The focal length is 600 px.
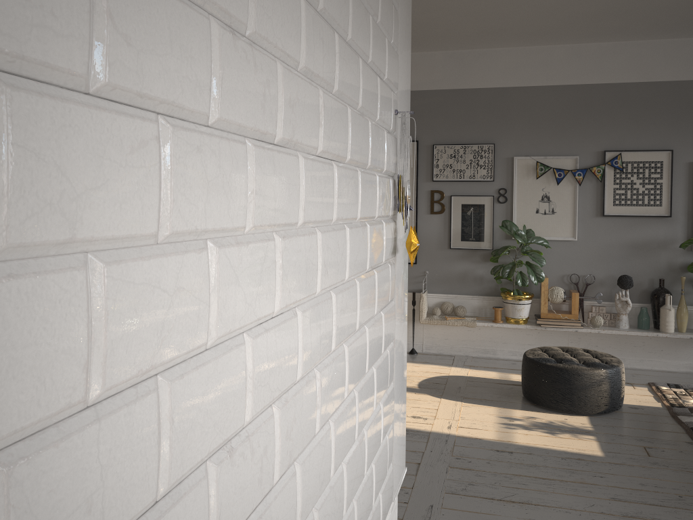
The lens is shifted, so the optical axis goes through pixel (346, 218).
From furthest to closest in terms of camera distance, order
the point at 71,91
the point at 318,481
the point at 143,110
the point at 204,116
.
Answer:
the point at 318,481 → the point at 204,116 → the point at 143,110 → the point at 71,91

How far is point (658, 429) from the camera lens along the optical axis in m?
3.99

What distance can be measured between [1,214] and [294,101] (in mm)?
548

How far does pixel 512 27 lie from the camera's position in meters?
5.10

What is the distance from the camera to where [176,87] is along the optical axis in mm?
563

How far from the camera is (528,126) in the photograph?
572cm

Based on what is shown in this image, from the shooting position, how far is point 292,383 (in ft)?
2.94

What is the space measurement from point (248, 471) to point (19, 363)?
424mm

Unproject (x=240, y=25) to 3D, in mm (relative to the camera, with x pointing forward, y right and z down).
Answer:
(704, -124, -228)

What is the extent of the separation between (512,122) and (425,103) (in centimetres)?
87

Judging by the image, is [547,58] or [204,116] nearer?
[204,116]

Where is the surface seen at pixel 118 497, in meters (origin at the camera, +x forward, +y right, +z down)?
(0.49, -0.19, 0.23)

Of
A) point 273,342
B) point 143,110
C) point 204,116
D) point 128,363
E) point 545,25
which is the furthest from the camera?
point 545,25

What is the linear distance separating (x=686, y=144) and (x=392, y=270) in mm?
4768

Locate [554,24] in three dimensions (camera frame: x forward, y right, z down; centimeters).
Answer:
(499, 174, -163)

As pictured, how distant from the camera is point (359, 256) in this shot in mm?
1287

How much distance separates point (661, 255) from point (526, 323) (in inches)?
53.8

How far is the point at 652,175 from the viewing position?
5.44 meters

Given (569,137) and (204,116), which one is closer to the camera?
(204,116)

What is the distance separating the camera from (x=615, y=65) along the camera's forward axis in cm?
552

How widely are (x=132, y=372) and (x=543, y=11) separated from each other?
4847mm

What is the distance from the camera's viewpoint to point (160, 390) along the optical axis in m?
0.56

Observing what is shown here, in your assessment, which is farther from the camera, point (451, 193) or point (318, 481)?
point (451, 193)
